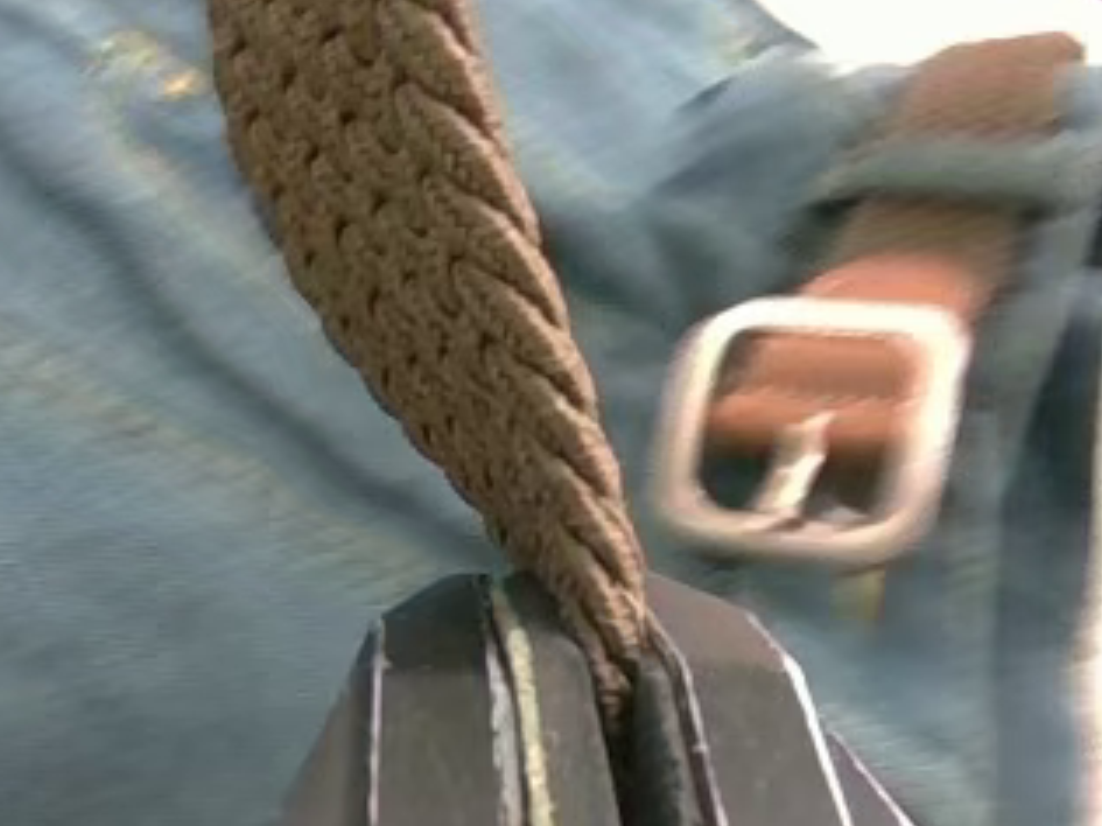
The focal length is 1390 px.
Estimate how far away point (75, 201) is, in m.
0.208
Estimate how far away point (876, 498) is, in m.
0.214
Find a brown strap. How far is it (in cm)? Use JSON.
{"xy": [907, 250], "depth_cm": 25.3}
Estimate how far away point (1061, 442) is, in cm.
24.0
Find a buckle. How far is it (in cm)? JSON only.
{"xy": [778, 526], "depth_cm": 21.3}
